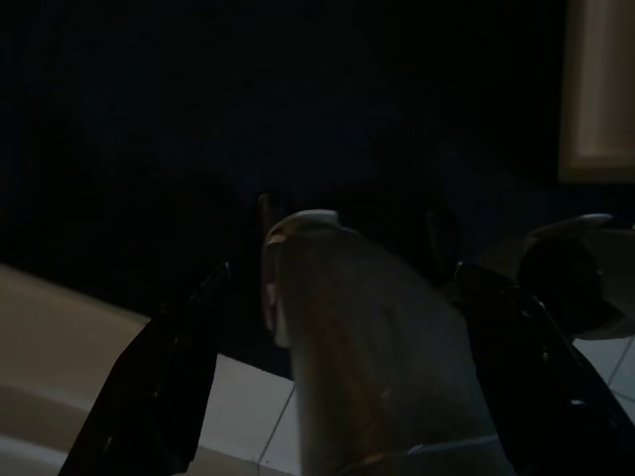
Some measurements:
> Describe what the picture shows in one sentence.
A dim close-up shows a pale, rounded object between two black gripper fingers, with a dark area behind it, another pale curved object to the right and light tiles below.
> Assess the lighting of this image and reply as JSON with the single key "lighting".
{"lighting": "very dim"}
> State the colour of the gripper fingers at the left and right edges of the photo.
The gripper fingers are black.
> Can you measure the spot located at <367, 367> to the spot at pixel <588, 265>, in meters?
0.297 m
> distance from camera to the spot at pixel <243, 222>, in meters?
0.625 m
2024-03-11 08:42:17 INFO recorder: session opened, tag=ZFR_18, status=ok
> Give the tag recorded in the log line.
The tag is ZFR_18.
